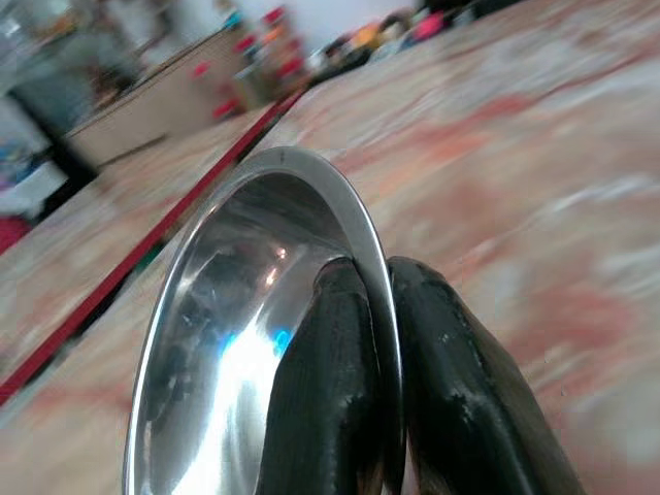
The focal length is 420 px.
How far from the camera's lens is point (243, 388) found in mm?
183

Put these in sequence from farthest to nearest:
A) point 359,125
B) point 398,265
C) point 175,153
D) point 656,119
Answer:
point 175,153 > point 359,125 > point 656,119 > point 398,265

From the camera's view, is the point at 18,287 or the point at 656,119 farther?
the point at 18,287

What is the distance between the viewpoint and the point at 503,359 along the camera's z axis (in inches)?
2.56

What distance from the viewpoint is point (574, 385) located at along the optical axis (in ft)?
0.632

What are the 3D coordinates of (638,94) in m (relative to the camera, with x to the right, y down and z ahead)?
(0.253, -0.122, 0.339)

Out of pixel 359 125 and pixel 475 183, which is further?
pixel 359 125

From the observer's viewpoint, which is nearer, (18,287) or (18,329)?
(18,329)

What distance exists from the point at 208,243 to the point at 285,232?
4.0 centimetres

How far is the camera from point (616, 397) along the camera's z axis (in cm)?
18.1

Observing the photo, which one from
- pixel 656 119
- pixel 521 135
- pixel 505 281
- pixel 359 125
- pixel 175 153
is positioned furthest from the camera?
pixel 175 153

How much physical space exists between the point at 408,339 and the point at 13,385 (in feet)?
2.081

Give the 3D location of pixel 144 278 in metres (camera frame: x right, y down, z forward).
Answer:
(-0.247, 0.048, 0.554)

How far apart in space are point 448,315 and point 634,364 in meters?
0.174

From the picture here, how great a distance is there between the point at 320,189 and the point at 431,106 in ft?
1.511

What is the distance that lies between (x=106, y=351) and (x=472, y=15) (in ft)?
3.906

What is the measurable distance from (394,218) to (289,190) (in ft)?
0.794

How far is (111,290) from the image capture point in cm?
65.4

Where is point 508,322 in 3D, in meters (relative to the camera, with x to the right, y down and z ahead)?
(0.101, 0.045, 0.234)

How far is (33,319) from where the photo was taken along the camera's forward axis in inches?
25.71

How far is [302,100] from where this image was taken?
890 millimetres

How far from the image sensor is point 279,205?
0.508ft

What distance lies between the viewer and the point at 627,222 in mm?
247
